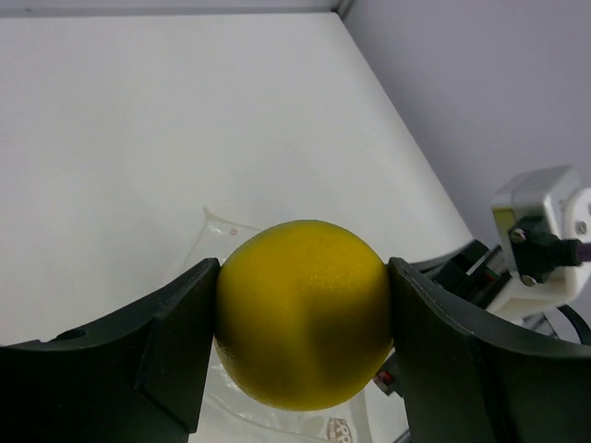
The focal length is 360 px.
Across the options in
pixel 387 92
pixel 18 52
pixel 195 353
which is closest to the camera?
pixel 195 353

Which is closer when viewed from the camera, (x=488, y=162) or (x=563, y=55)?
(x=563, y=55)

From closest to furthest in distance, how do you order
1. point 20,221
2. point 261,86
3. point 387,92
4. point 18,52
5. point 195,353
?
point 195,353, point 20,221, point 18,52, point 261,86, point 387,92

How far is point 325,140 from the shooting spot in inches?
23.59

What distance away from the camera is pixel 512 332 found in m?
0.073

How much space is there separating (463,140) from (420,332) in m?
0.637

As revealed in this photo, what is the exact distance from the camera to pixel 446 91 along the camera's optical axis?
25.52 inches

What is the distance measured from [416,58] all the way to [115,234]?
1.965 feet

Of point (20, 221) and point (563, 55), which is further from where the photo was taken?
point (563, 55)

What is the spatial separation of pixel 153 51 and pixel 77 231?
299 mm

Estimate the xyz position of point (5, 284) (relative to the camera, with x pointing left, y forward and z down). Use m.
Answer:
(0.295, 0.357, 0.063)

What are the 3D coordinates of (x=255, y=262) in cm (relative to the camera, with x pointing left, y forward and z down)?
(1.6, 12.9, 1.4)

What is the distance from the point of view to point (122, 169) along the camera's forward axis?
44.7cm

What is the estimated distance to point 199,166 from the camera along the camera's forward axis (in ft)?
1.606

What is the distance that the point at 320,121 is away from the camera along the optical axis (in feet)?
2.010

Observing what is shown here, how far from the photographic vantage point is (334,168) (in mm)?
583

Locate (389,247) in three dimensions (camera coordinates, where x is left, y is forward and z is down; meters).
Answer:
(-0.139, 0.565, 0.040)

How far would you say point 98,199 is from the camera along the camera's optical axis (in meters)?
0.422

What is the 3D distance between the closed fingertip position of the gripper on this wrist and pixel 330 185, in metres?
0.425

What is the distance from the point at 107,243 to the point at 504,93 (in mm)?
614

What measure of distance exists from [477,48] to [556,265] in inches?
22.25

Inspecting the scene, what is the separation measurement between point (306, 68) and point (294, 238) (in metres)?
0.589

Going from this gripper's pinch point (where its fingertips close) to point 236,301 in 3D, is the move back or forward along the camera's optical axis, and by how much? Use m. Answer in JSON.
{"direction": "back", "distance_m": 0.024}

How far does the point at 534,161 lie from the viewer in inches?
22.26

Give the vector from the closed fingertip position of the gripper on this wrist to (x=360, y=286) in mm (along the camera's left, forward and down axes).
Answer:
(-20, -25, 3)

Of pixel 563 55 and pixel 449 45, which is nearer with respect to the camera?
pixel 563 55

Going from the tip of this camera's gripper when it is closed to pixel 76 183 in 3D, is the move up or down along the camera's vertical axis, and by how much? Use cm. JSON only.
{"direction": "up", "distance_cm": 6.5}
